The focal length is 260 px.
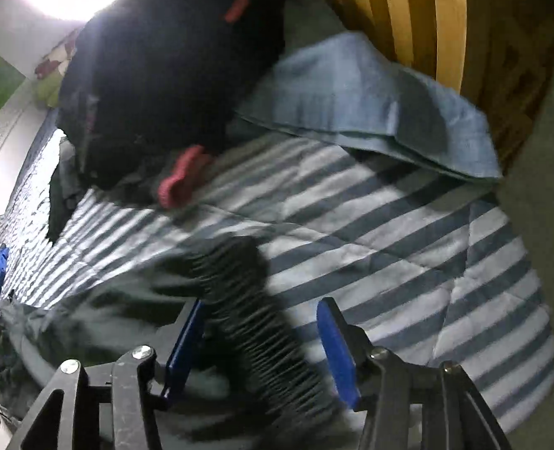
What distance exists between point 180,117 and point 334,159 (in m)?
0.149

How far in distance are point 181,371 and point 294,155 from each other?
0.492 feet

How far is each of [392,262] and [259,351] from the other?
90 millimetres

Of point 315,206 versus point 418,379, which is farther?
point 315,206

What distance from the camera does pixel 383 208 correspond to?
0.473ft

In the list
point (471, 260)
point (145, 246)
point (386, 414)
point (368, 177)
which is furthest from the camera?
point (145, 246)

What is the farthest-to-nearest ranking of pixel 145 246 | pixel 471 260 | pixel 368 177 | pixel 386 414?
pixel 145 246
pixel 368 177
pixel 471 260
pixel 386 414

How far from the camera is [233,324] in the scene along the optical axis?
0.471 feet

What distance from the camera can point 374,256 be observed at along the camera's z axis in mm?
137

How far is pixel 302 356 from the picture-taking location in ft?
0.429

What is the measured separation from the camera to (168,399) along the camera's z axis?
0.191 ft

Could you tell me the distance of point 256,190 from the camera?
0.589 feet

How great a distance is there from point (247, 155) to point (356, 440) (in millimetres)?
208

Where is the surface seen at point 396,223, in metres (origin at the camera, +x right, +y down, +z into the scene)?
(0.069, -0.001, 0.138)

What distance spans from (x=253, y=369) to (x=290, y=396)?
2.7 cm

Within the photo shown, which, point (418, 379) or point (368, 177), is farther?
point (368, 177)

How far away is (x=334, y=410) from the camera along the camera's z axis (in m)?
0.113

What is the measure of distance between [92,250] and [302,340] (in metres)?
0.243

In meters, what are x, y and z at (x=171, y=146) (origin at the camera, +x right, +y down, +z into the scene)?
(-0.100, -0.076, 0.226)

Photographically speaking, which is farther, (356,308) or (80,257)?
(80,257)

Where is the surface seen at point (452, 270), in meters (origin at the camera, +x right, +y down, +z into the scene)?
(0.097, 0.023, 0.116)

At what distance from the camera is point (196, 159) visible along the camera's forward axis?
0.203 metres

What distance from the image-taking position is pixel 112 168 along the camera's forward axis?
245 millimetres
